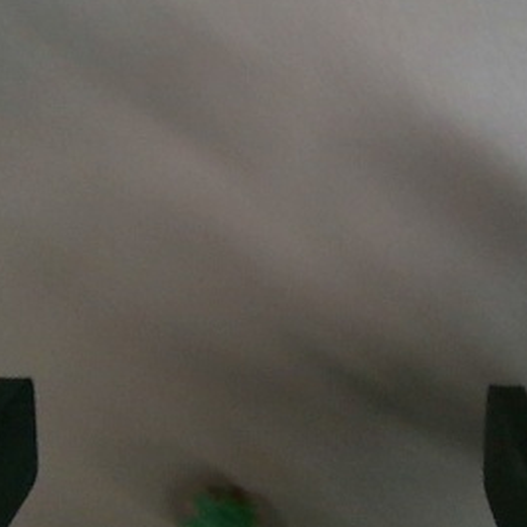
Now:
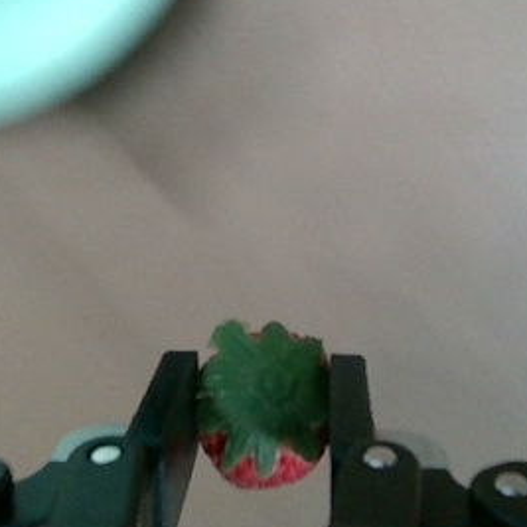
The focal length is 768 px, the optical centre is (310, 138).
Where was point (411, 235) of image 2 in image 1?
[145, 4]
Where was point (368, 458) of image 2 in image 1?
on the gripper
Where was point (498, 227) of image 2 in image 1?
out of view
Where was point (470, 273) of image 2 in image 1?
[211, 28]
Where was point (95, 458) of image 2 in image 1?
on the gripper
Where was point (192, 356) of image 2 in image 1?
on the gripper
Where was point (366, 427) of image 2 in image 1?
on the gripper
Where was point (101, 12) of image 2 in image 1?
out of view
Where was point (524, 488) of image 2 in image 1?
on the gripper
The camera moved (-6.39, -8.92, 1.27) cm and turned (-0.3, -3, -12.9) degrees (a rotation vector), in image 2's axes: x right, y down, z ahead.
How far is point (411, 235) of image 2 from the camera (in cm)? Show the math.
Same point in image 1: (145, 4)
Lens distortion: small
Corrected for the turn = (145, 4) rotated by (0.3, 3, 12.9) degrees = (220, -28)
Parallax in y = -28 - 235 = -263 px
Pixels from centre = -28 - 138 = -166 px
Depth = (focal length × move down - pixels from centre × move ahead) / parallax = (768 × (-8.92) - (-166) × 1.27) / (-263) = (-6850.56 - (-210.82)) / (-263) = -6639.74 / (-263) = 25.2 cm
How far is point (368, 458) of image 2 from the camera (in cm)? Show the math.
Same point in image 1: it moves with the camera, so can't triangulate
Estimated depth ≈ 11.7 cm
